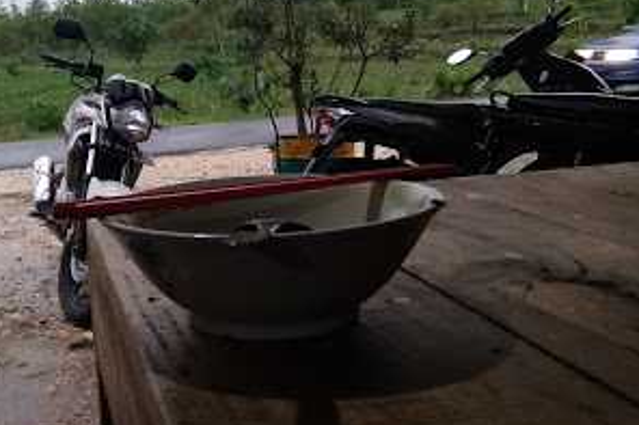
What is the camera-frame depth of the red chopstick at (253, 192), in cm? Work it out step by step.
Opposite edges: (53, 212), (452, 167)
Actual size across the line of sight ≈ 28.0 cm
Size in the image = sqrt((452 - 53)^2 + (212 - 167)^2) = 402 px
Focal length ≈ 1070 px
Distance = focal length * actual size / size in the image = 1070 * 28.0 / 402 = 74.5 cm
